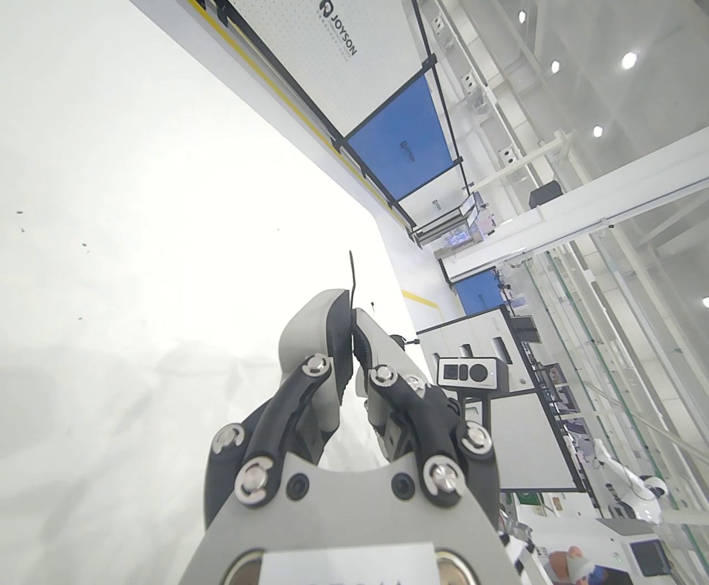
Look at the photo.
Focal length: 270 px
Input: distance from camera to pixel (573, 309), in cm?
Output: Around 381.1 cm.
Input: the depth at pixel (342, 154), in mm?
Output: About 2542 mm.
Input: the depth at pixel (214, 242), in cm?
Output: Around 25.4 cm.
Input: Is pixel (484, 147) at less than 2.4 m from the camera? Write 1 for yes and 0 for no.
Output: 0
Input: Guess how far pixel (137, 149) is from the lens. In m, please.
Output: Roughly 0.215 m from the viewpoint.
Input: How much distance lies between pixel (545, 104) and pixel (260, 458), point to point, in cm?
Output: Looks like 525.0 cm.
